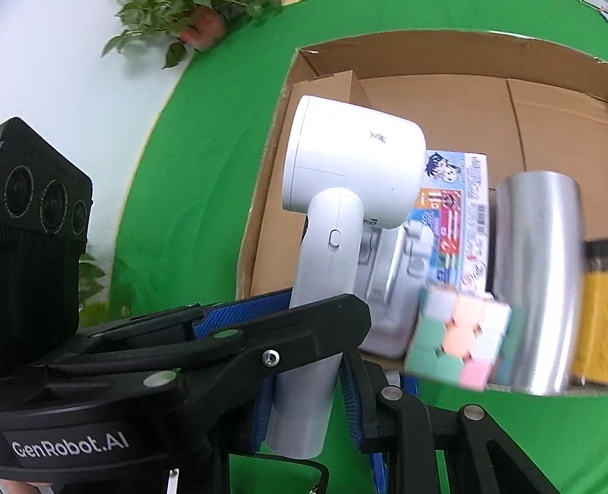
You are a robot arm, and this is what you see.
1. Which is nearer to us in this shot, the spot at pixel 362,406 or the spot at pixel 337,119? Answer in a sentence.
The nearer one is the spot at pixel 362,406.
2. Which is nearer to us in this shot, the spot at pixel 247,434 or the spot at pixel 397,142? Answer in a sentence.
The nearer one is the spot at pixel 247,434.
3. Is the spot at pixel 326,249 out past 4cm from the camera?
Yes.
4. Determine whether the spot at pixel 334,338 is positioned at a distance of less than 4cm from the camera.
No.
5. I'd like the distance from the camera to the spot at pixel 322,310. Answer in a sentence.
The camera is 8.3cm from the spot at pixel 322,310.
